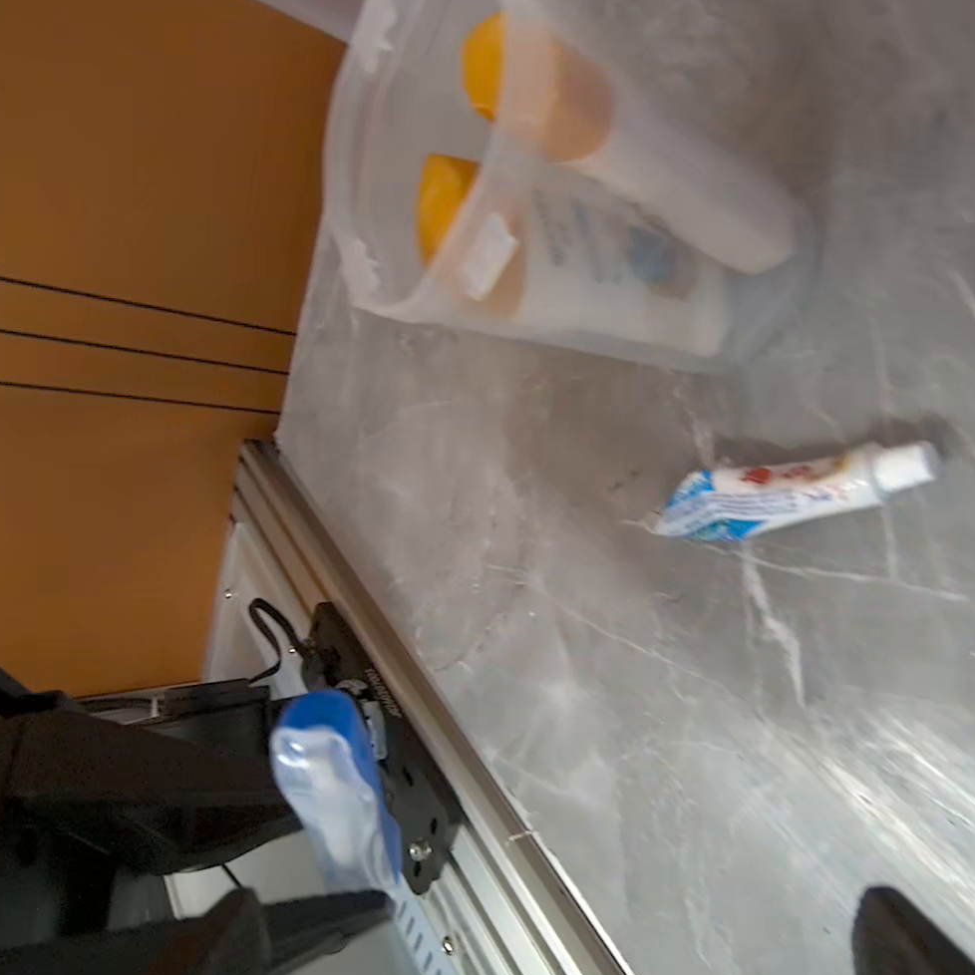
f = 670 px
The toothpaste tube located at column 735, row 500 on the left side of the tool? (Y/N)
N

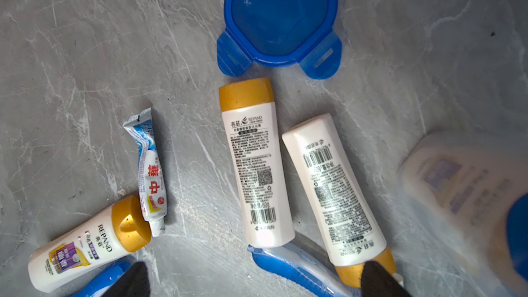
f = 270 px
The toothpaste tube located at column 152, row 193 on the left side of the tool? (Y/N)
Y

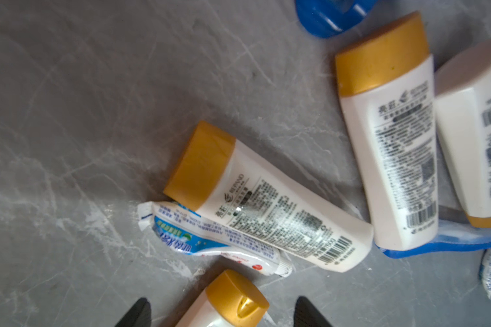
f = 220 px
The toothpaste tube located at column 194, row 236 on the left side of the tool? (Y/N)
Y

